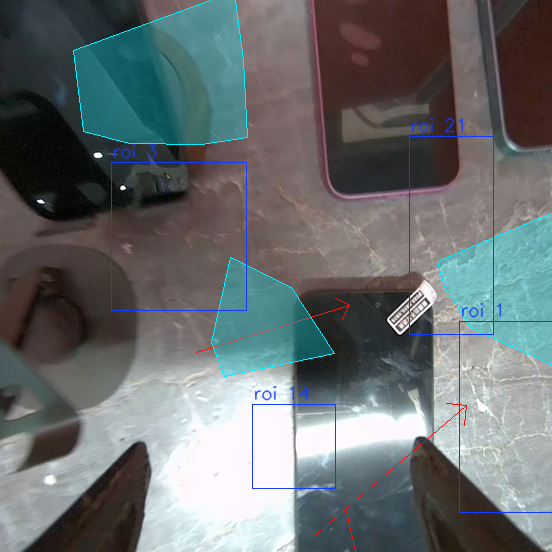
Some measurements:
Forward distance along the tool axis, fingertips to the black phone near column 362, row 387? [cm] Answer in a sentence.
Along the tool axis, the black phone near column 362, row 387 sits beyond the tool tip by 6.1 cm.
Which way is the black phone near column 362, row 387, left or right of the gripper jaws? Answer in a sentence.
For alignment with the black phone near column 362, row 387, the direction of travel is right.
